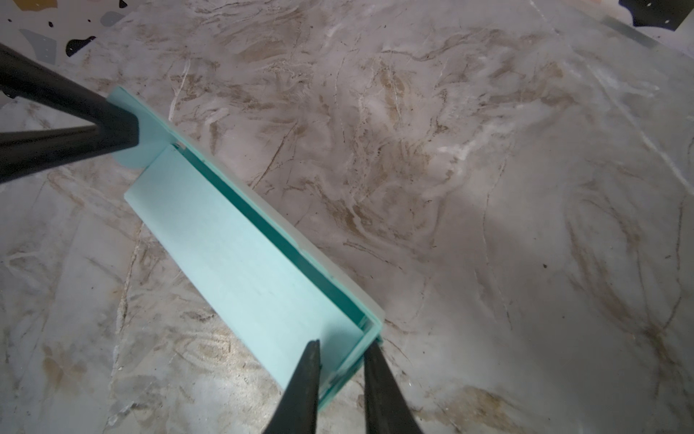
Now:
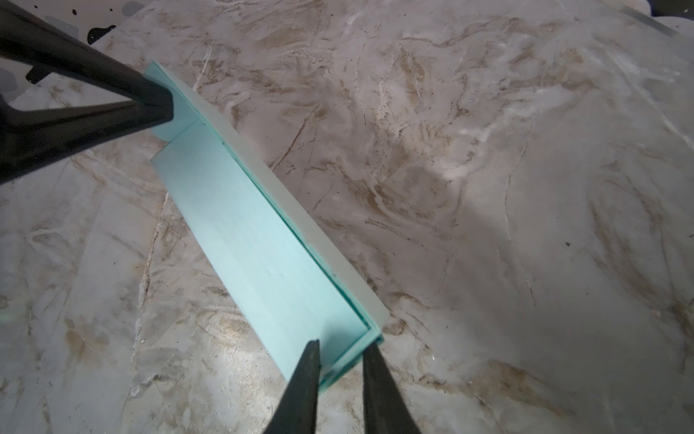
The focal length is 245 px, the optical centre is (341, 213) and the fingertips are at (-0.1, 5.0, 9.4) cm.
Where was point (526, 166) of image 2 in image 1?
[505, 185]
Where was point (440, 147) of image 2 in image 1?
[419, 165]
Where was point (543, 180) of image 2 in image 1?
[521, 199]
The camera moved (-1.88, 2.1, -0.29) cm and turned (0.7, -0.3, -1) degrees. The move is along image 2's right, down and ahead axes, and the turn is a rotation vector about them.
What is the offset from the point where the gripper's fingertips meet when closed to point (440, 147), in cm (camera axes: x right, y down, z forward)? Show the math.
Match in image 1: (419, 165)
Lens distortion: small
Without the rotation = (419, 165) rotated by (-0.7, 0.3, 1) degrees = (421, 169)
Disparity in y = 169 − 147 = 22 px
Pixels from centre = 169 − 213 = -44 px
Depth = (focal length × move down − pixels from centre × move ahead) / disparity = (245 × 2.1 − (-44) × (-0.29)) / 22 = (514.5 − 12.76) / 22 = 501.74 / 22 = 22.8 cm
Right of the camera ≈ 9.2 cm
Down from the camera ≈ -5.8 cm
From the fingertips = (right, down, depth) − fingertips = (9.2, -5.8, 22.8) − (-0.1, 5.0, 9.4) = (9.3, -10.8, 13.4) cm
Between the fingers? no
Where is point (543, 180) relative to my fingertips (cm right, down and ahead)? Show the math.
Match in image 1: (521, 199)
Lens distortion: small
Without the rotation = (521, 199) rotated by (-0.7, 0.3, 1) degrees = (523, 205)
Disparity in y = 205 − 180 = 25 px
Pixels from centre = 205 − 213 = -8 px
Depth = (focal length × move down − pixels from centre × move ahead) / disparity = (245 × 2.1 − (-8) × (-0.29)) / 25 = (514.5 − 2.32) / 25 = 512.18 / 25 = 20.5 cm
Right of the camera ≈ 17.0 cm
Down from the camera ≈ -2.6 cm
From the fingertips = (right, down, depth) − fingertips = (17.0, -2.6, 20.5) − (-0.1, 5.0, 9.4) = (17.1, -7.6, 11.1) cm
Between the fingers? no
